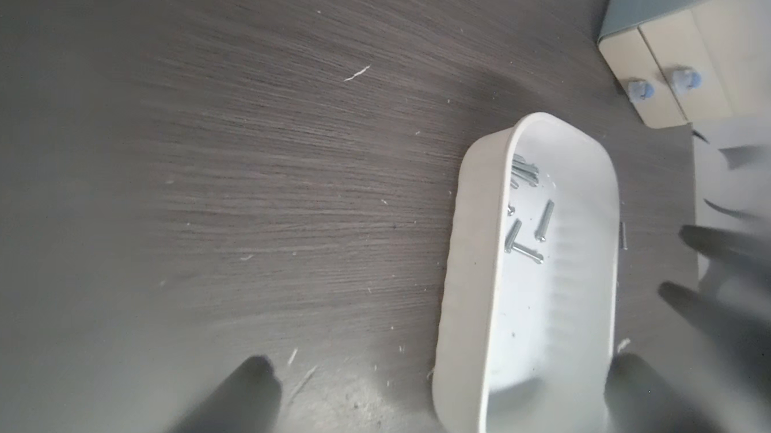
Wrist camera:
**Question:** How far would the fingers have to move in a straight line to touch the white storage box @ (527, 316) (centimeters)? Roughly is fine. Reply in plain English.
**Answer:** I'd put it at 29 centimetres.

**Question:** How far is the screw @ (546, 215) displaced sideways from the gripper fingers (centimeters)? Roughly is fine. Reply in plain English.
**Answer:** From here, 11 centimetres to the right.

**Question:** How far ahead of your fingertips is the screw @ (546, 215), counting only the way the gripper faces (centimeters)? Roughly is fine. Reply in plain English.
**Answer:** 26 centimetres in the pointing direction.

